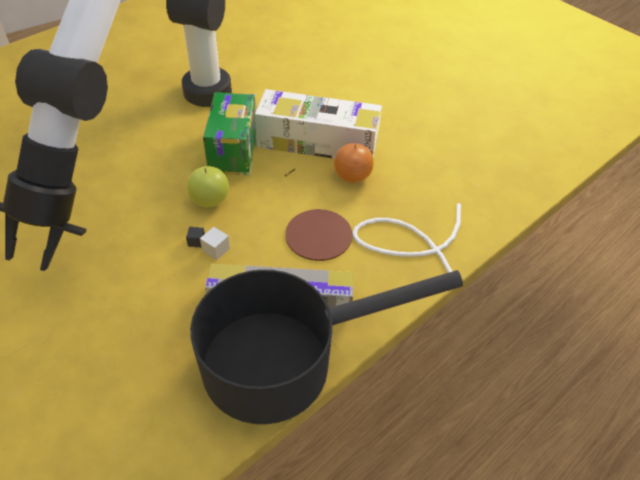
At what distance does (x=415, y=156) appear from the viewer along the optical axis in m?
1.114

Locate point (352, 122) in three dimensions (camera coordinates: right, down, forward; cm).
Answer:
(5.4, -19.5, 105.6)

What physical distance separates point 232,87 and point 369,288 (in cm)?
53.9

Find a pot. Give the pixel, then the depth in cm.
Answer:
(278, 339), 85.7 cm

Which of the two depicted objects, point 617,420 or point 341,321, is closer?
point 341,321

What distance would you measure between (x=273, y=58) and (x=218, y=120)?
32.3 centimetres

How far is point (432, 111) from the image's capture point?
1200 millimetres

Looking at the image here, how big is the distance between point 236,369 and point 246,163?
371 mm

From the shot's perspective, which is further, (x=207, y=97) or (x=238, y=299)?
(x=207, y=97)

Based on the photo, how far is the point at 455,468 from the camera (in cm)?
164.9

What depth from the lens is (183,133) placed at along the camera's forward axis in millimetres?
1142

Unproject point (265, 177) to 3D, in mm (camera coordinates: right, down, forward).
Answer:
(-91, -105, 1071)

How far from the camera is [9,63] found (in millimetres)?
1273

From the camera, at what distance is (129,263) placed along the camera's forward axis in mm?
943

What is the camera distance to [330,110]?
1.076 metres

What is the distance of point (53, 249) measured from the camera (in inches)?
32.30

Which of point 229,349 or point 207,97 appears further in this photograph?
point 207,97

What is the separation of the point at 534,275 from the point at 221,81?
131.6cm
